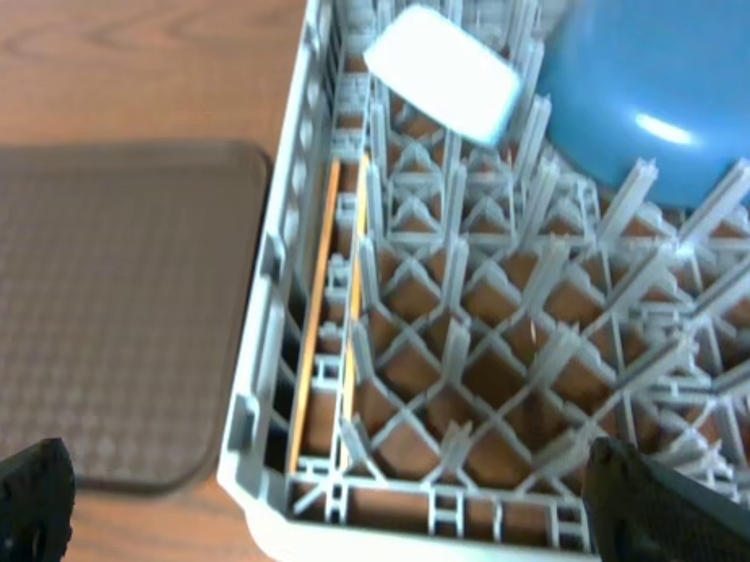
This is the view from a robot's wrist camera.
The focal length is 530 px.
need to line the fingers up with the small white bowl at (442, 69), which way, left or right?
From what I can see, right.
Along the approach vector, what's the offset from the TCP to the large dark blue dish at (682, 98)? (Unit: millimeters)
Roughly 265 millimeters ahead of the tips.
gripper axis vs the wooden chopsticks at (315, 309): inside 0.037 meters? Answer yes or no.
no
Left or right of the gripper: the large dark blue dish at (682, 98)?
Right.
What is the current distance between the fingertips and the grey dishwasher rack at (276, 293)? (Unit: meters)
0.217 meters away.
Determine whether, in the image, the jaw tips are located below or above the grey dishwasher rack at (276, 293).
In the image, the jaw tips are below the grey dishwasher rack at (276, 293).
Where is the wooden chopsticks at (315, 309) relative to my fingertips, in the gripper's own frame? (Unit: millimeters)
Using the gripper's own axes, the move from the fingertips to the wooden chopsticks at (315, 309) is 4 millimeters to the left, 93 millimeters down and 256 millimeters forward.
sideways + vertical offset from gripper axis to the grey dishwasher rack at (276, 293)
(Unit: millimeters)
The gripper should go 26 millimeters to the left and 59 millimeters down.
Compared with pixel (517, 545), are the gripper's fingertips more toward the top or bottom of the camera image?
The gripper's fingertips are nearer the top of the camera image than pixel (517, 545).
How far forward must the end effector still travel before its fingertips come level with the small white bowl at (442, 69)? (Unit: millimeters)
290 millimeters along the approach axis.
